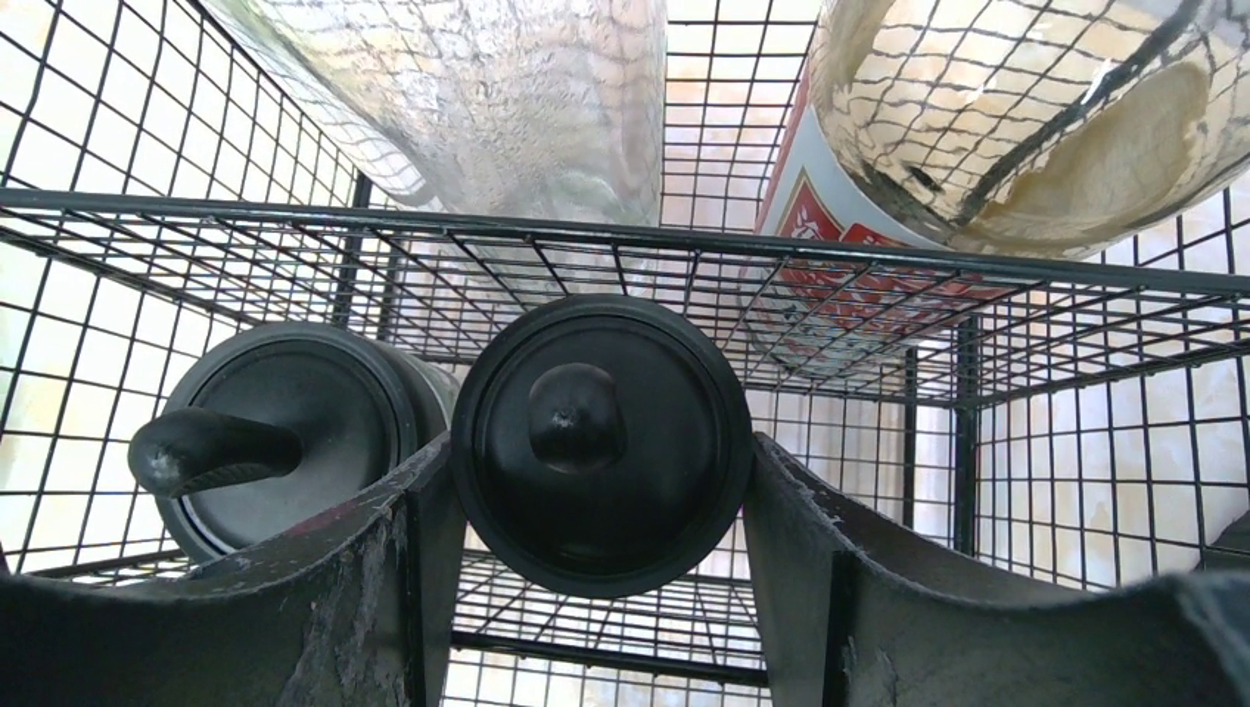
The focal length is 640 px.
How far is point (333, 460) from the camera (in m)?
0.144
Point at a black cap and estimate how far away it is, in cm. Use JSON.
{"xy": [602, 386], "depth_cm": 10.3}
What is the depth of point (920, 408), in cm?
27.8
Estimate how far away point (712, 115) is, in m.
0.303
